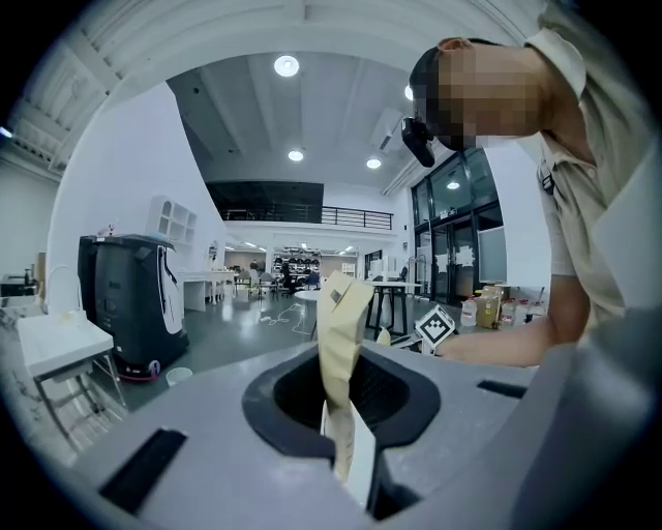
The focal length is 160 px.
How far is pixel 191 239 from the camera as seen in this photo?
2.509 meters

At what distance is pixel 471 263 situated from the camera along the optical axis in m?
3.316

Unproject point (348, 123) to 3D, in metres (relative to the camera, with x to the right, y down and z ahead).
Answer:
(0.560, -4.943, 4.416)

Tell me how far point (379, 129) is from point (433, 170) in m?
2.406

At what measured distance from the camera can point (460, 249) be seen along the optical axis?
3674 millimetres

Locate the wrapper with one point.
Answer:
(340,332)

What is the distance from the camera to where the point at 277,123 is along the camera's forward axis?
4.542 meters

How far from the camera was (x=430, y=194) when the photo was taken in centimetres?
491.7

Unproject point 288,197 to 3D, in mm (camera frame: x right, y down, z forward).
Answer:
(-2273, -3424, 7542)

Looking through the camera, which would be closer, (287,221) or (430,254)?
(430,254)

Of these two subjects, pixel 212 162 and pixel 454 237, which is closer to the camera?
pixel 454 237

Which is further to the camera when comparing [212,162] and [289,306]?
[212,162]

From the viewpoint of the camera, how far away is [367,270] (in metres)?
8.325

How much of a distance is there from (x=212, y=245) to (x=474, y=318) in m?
6.004

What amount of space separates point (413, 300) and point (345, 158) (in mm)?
6412

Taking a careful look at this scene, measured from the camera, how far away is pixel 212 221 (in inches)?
133.46

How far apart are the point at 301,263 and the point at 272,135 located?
5495 millimetres

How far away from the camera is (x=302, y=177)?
6367mm
